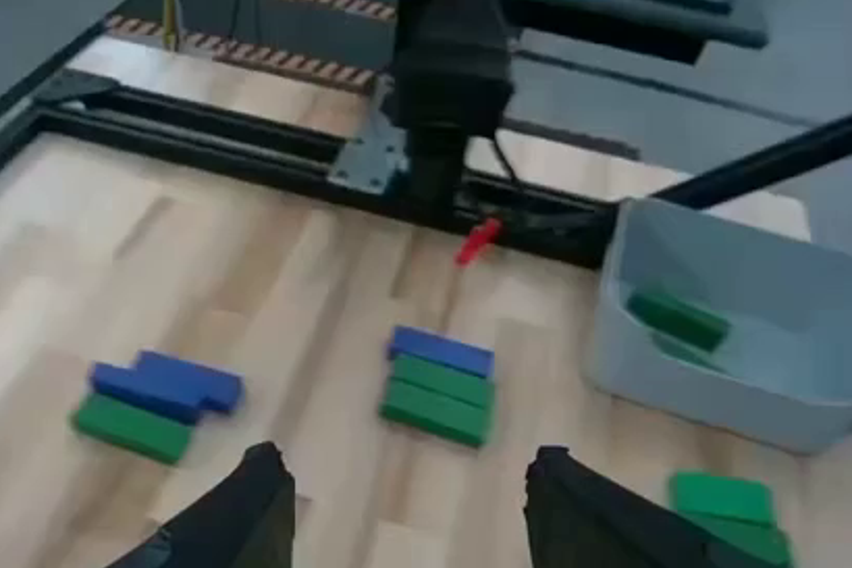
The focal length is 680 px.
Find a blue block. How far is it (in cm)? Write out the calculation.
Pixel: (416, 342)
Edge pixels: (392, 340), (492, 362)
Size in pixels = √((492 − 392)² + (362 − 340)²) = 102 px
Actual size ≈ 7.3 cm
Distance = focal length × actual size ÷ size in pixels = 680 × 7.3 ÷ 102 = 48.7 cm
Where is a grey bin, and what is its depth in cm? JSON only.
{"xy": [813, 373], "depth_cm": 51.2}
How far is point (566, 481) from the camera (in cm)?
9.0
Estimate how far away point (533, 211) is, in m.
0.590
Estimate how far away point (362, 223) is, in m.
0.586
